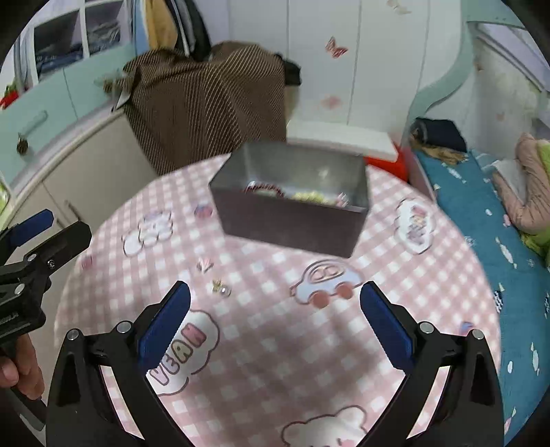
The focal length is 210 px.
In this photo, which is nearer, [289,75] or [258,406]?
[258,406]

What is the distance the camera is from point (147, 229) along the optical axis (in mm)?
243

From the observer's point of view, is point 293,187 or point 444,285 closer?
point 444,285

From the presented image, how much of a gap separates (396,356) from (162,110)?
0.84m

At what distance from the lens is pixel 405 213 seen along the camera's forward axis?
242mm

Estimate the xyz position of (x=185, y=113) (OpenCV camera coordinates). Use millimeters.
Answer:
(-297, -364, 589)

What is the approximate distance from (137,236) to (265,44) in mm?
1262

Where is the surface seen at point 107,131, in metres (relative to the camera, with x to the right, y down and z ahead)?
(-0.622, -0.342, 0.551)

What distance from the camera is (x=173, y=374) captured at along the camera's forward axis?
0.433 ft

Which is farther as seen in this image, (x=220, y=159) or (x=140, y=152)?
(x=140, y=152)

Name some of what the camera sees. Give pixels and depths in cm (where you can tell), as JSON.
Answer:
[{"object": "grey metal tin", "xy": [292, 197]}, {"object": "teal sheet", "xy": [481, 213]}, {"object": "round pink checked table", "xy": [275, 344], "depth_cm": 15.4}]

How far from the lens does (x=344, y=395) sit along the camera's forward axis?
0.12 m

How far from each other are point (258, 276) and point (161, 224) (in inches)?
5.91

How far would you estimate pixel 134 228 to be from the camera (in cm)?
24.5

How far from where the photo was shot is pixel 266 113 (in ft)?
2.51

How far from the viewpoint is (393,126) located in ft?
3.54

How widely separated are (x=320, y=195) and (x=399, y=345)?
0.22 m

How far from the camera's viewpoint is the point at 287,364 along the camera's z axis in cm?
14.2
